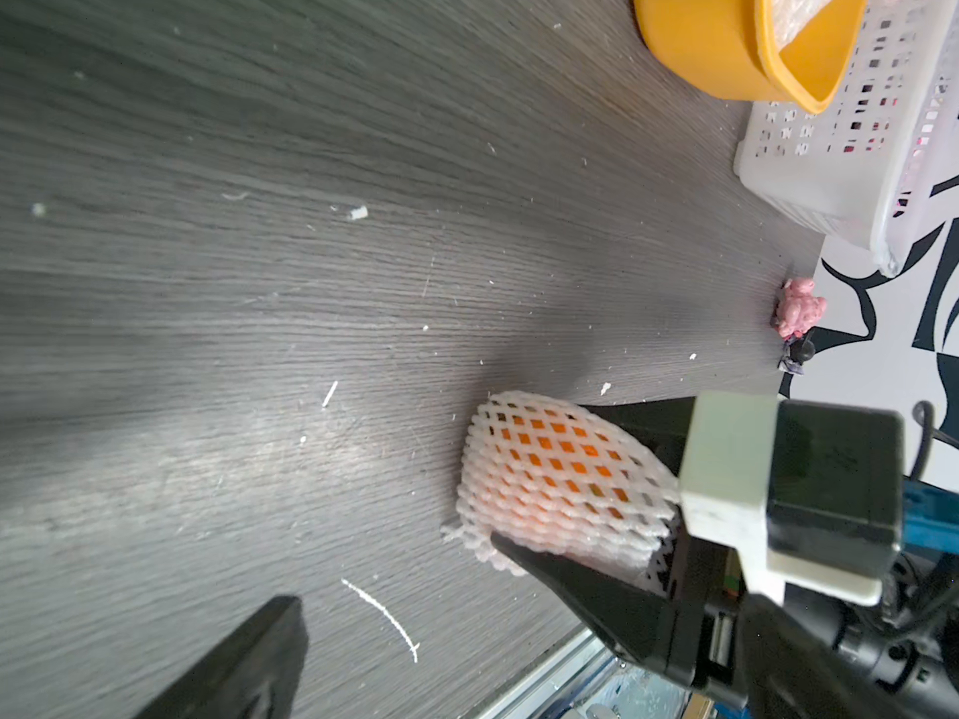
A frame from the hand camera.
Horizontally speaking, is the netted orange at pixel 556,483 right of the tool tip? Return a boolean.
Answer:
true
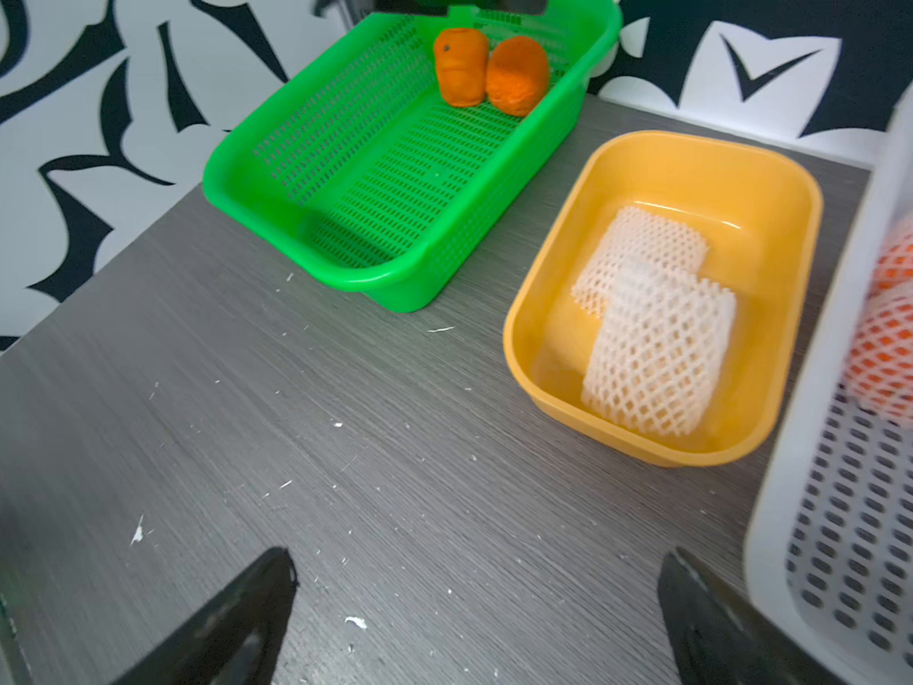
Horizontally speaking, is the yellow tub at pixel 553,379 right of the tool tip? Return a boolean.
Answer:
true
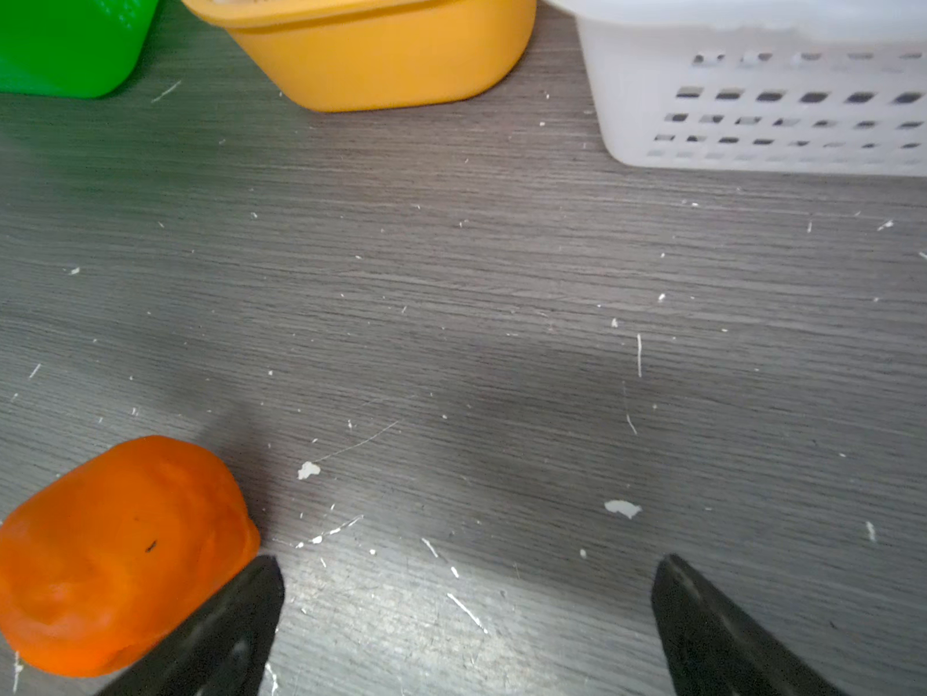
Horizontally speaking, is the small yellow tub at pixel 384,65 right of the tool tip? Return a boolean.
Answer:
false
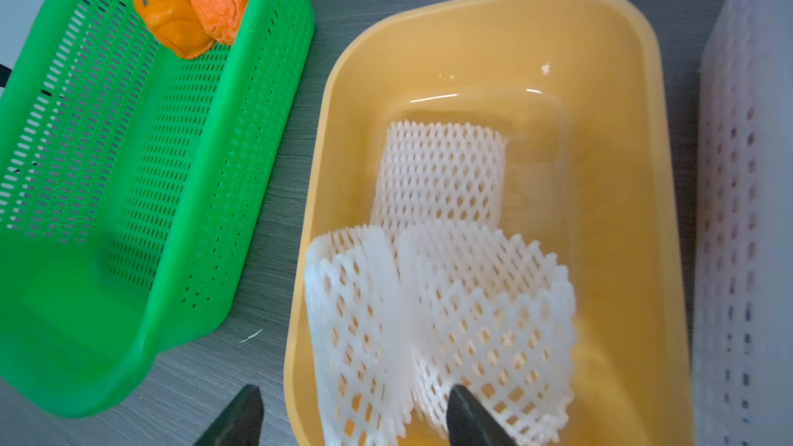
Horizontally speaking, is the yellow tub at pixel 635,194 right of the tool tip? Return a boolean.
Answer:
true
